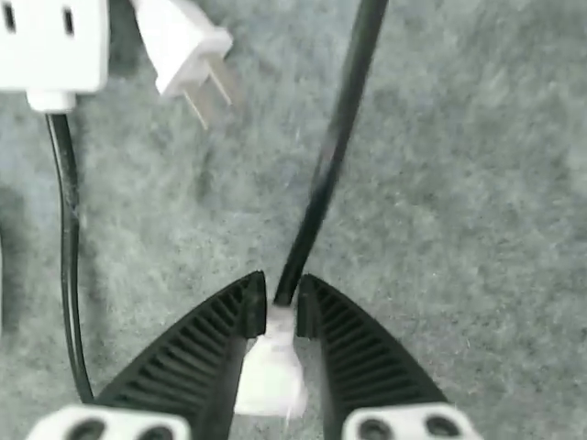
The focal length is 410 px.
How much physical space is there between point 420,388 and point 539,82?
10.1cm

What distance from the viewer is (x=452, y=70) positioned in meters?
0.126

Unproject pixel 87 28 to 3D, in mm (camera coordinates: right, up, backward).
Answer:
(-53, 48, -103)

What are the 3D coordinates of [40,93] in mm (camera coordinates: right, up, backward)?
(-72, 35, -115)

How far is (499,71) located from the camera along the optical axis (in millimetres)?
127

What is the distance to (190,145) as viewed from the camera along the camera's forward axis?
13.0 centimetres

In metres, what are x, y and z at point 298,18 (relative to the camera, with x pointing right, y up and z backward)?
(-0.001, 0.059, -0.122)

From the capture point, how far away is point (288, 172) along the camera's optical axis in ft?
0.437

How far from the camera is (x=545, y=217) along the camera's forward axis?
13.9cm

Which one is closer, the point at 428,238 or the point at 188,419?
the point at 188,419

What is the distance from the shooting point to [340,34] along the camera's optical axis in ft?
0.404

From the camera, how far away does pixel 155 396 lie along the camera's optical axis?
0.081m

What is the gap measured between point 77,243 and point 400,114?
113 mm

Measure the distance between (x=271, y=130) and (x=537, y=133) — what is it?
0.276 ft

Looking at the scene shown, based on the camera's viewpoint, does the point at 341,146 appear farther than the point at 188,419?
Yes

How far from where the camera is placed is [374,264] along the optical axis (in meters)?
0.142

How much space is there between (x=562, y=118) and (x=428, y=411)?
0.104 m

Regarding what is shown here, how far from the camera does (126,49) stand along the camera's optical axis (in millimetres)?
122

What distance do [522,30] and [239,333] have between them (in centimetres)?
12.0

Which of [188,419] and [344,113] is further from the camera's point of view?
[344,113]

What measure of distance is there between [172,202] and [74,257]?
38 mm
